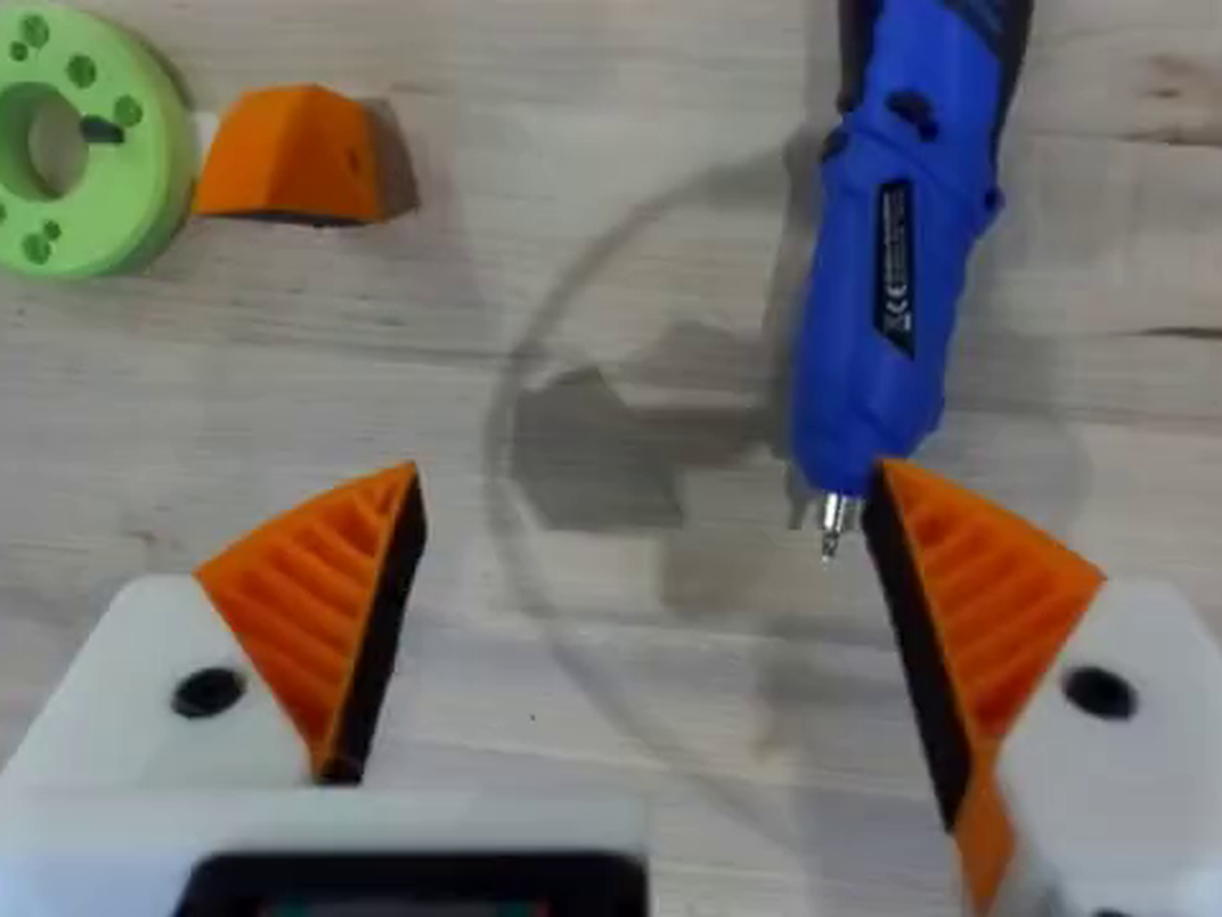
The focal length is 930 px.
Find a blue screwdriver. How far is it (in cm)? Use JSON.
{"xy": [933, 52], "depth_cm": 26.3}
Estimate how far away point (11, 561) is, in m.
0.360
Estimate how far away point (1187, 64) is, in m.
0.293
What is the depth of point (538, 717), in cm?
35.3
